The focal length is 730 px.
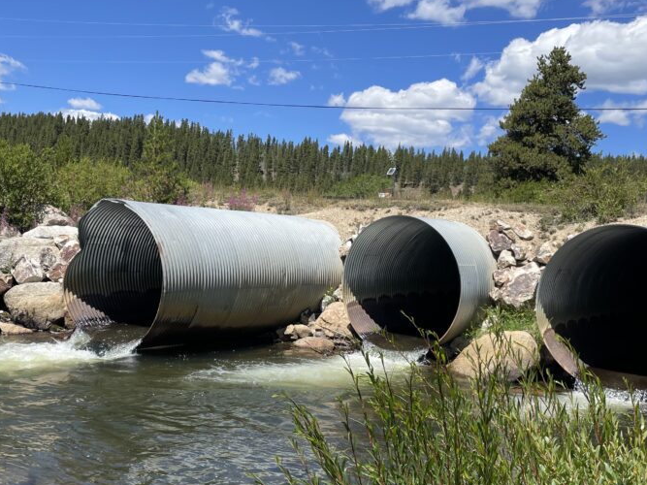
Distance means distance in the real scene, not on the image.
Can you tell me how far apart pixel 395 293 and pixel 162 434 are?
8.75m

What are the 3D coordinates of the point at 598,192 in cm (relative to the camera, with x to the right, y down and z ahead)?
(671, -121, 1840)

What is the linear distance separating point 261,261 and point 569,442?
1141cm

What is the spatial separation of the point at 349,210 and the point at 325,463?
18.9 m

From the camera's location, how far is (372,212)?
2096cm

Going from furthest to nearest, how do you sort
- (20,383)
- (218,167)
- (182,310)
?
(218,167), (182,310), (20,383)

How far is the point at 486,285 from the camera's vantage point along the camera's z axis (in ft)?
46.4

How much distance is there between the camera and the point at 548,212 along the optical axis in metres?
18.7

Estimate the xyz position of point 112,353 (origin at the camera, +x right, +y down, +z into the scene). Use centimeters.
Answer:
(-362, 190, 1234)

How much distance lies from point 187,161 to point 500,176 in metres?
46.4

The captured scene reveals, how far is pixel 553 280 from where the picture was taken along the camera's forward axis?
40.2 ft

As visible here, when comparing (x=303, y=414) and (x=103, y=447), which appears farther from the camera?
(x=103, y=447)

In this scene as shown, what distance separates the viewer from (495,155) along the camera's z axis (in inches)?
1313

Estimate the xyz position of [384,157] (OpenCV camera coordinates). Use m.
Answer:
(6.46, -9.00, 78.88)

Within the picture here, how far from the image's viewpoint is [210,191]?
31021 mm

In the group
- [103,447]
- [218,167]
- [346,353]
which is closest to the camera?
[103,447]

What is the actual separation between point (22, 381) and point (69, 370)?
3.39 ft

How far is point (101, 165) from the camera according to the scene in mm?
29394

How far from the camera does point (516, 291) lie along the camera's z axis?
1427 centimetres

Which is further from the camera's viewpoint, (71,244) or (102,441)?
(71,244)

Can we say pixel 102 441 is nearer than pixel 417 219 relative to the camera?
Yes

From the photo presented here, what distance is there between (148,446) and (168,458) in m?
0.45

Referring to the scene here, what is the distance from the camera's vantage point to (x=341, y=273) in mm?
16338
